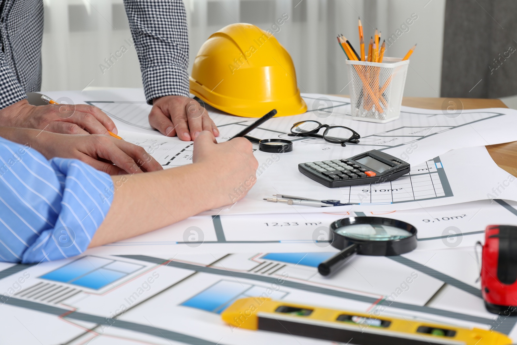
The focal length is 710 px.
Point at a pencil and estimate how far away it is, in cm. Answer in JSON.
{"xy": [54, 102], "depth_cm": 140.1}
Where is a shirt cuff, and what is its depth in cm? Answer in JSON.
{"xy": [73, 212], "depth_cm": 81.2}
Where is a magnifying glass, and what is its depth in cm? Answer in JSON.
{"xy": [368, 239], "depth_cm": 81.8}
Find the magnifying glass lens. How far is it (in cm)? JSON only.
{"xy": [373, 232], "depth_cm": 83.8}
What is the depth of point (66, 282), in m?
0.775
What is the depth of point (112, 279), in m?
0.774
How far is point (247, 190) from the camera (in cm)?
98.8
